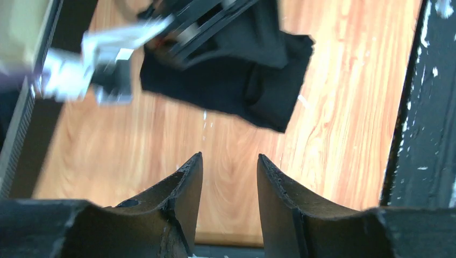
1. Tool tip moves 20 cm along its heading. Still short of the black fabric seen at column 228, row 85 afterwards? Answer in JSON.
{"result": false}
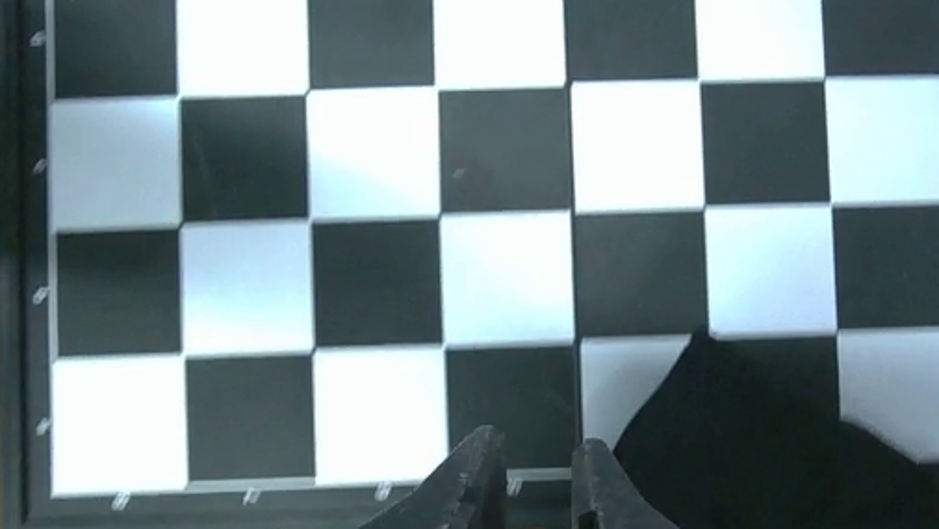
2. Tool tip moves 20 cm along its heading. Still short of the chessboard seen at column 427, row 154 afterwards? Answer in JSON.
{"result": false}
